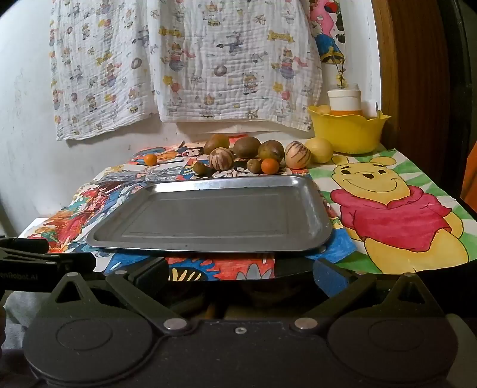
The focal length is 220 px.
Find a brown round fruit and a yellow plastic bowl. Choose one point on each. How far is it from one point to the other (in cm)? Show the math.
Brown round fruit: pixel (221, 158), depth ≈ 43.2 cm
Yellow plastic bowl: pixel (351, 134), depth ≈ 41.7 cm
Gap in the image plane ≈ 28.2 cm
Depth gap = 43.2 - 41.7 = 1.5 cm
Straight-line distance = √(gap in the image plane² + depth gap²) = √(28.2² + 1.5²) = 28.2 cm
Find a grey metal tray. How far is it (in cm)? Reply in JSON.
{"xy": [274, 213], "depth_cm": 28.4}
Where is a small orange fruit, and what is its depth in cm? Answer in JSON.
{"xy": [270, 166], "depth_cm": 40.3}
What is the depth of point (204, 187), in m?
0.378
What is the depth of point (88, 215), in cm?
34.8
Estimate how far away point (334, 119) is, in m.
0.415
